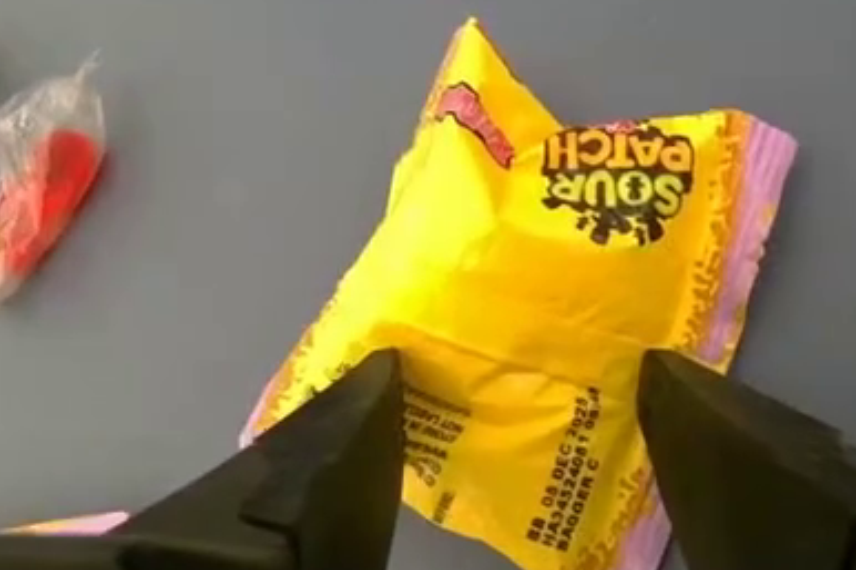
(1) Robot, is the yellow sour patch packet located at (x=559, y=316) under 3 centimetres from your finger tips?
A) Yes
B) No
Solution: A) Yes
